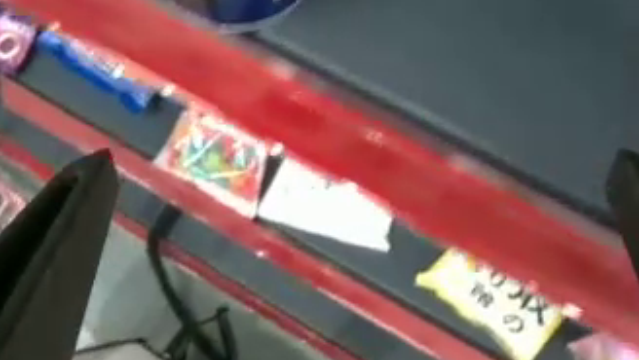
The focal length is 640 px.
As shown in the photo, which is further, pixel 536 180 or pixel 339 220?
pixel 339 220

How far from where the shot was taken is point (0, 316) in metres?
0.084

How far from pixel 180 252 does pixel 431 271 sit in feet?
1.866

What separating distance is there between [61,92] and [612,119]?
2.122 feet

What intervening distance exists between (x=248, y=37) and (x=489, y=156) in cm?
10.7

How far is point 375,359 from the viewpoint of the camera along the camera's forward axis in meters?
1.008

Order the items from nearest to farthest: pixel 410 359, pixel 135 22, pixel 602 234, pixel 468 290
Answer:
pixel 602 234 < pixel 135 22 < pixel 468 290 < pixel 410 359

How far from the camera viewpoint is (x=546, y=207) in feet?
0.754

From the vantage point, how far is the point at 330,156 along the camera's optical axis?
26.4 cm

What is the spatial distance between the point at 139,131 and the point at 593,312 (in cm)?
57.3

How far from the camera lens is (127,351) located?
1.046 metres

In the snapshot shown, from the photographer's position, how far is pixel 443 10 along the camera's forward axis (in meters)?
0.260

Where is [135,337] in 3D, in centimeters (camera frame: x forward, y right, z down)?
(111.6, -31.9, 27.8)

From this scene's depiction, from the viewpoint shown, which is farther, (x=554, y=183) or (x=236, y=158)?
(x=236, y=158)

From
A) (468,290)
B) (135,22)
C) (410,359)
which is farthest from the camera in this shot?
(410,359)

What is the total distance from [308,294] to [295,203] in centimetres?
41.5

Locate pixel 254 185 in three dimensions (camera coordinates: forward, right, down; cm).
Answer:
(67.3, -6.6, 0.8)

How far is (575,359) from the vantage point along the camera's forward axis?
1.991ft

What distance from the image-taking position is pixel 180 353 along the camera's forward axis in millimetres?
1088

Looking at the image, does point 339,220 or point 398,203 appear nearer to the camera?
point 398,203

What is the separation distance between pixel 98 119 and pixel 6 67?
13.4 cm

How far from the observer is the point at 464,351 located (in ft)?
2.064

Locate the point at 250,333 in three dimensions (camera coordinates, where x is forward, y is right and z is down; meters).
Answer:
(1.100, -0.116, 0.267)
